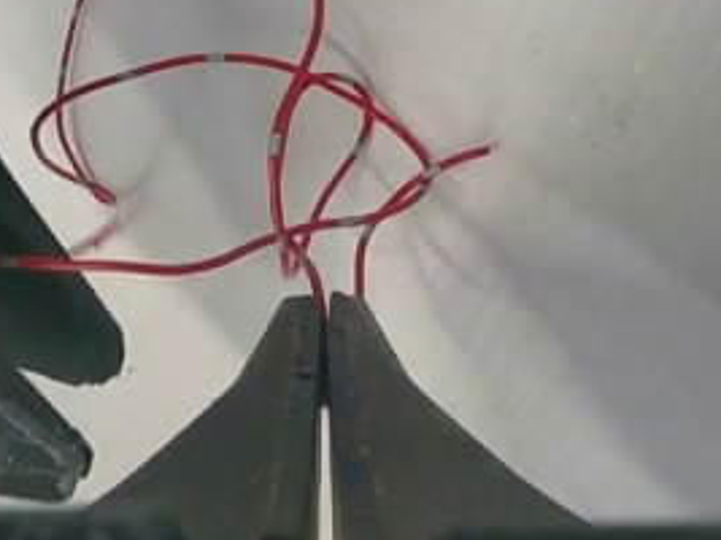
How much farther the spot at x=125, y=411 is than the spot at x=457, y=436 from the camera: 14.7 cm.
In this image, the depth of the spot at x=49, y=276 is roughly 16.5 cm.
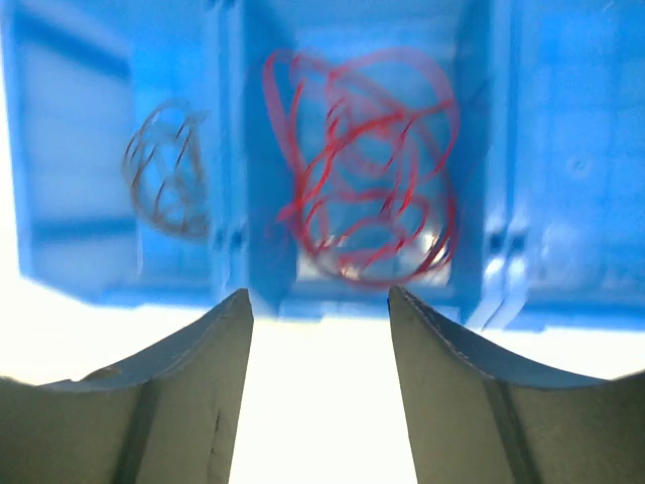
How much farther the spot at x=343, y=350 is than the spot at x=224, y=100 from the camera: 11.6 cm.
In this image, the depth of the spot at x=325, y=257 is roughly 32.3 cm.
